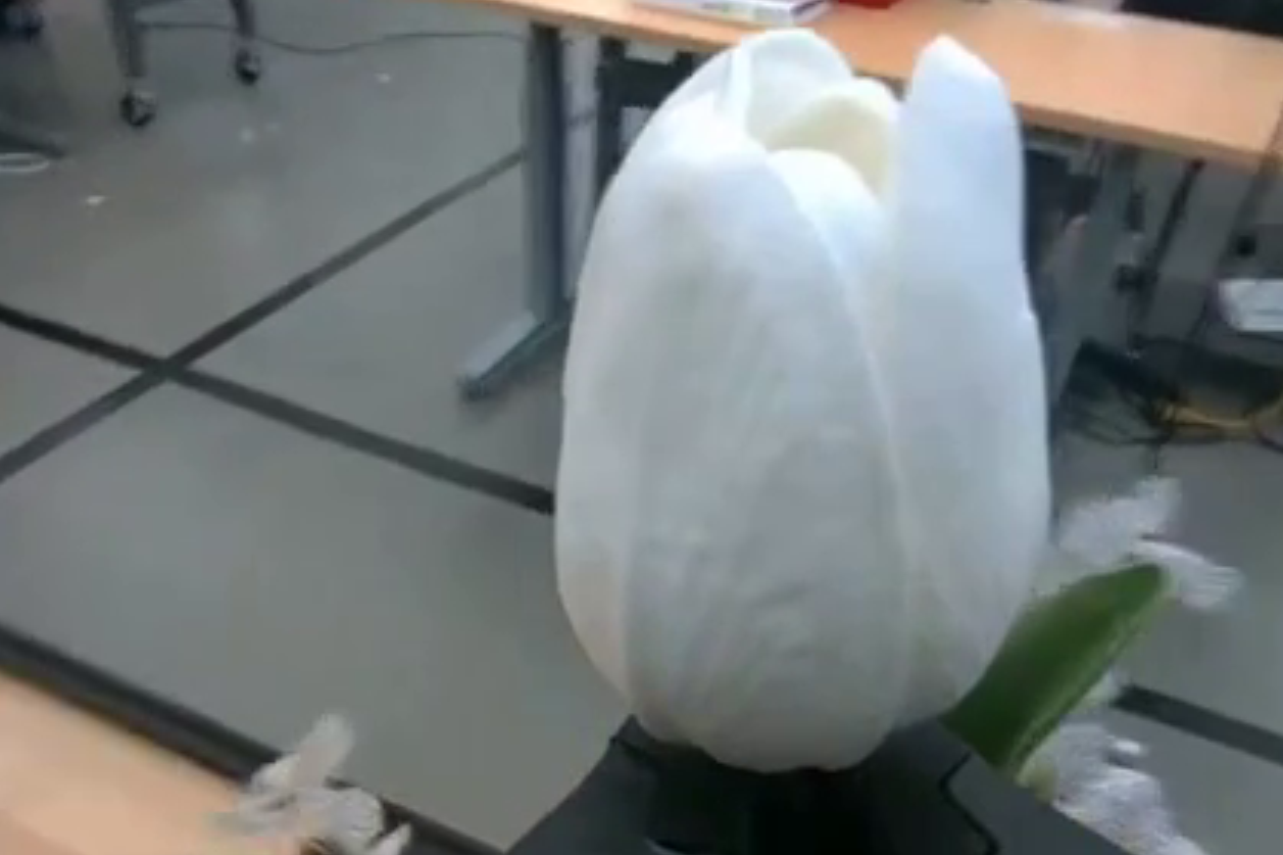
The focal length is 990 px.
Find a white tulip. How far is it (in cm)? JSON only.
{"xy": [806, 452], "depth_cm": 7.1}
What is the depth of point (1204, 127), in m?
1.46
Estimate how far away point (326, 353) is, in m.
2.28
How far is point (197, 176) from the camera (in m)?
2.93
